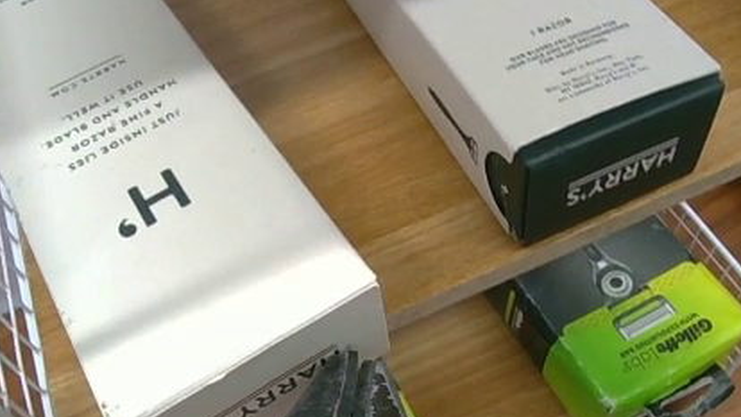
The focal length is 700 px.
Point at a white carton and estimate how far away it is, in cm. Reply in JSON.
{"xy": [204, 283], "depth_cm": 13.7}
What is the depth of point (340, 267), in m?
0.136
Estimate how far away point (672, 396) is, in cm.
36.8
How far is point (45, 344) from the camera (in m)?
0.172
